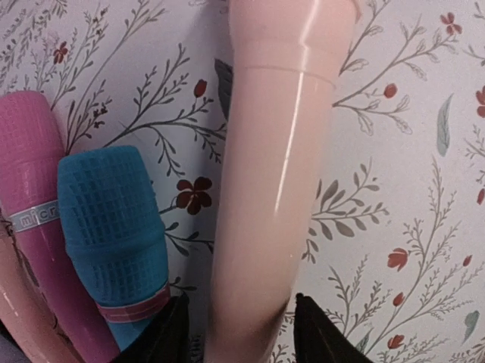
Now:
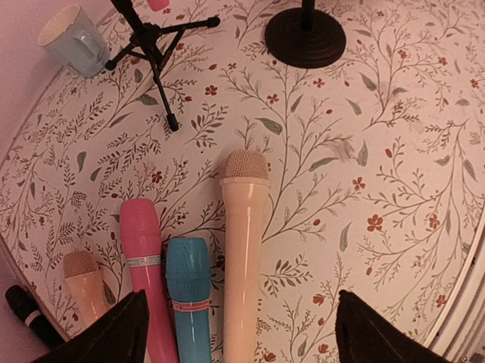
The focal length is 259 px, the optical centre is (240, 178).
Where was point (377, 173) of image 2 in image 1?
[473, 13]
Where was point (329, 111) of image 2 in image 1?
out of view
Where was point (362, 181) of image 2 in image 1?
[455, 22]
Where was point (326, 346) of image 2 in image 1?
[401, 338]
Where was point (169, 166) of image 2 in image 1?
[78, 28]
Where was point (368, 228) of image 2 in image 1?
[479, 111]
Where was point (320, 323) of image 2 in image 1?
[396, 302]
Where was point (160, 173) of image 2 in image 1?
[64, 45]
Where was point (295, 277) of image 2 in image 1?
[354, 218]
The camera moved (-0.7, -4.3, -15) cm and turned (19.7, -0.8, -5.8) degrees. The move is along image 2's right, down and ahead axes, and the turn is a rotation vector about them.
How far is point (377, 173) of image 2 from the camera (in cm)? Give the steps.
Match in image 1: (473, 13)
Lens distortion: too large to triangulate
Estimated depth ~ 25.7 cm
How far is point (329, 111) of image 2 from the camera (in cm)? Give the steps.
Match in image 1: out of view, so can't triangulate
Estimated depth ~ 28.4 cm
